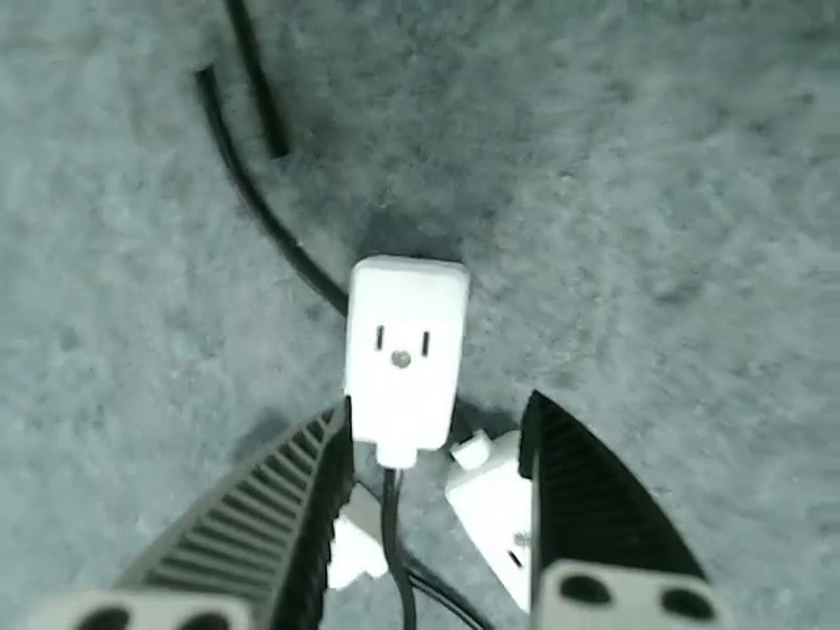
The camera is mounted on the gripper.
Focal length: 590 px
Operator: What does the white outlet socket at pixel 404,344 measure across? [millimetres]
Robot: 32
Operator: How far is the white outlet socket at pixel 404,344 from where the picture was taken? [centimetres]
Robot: 16.1
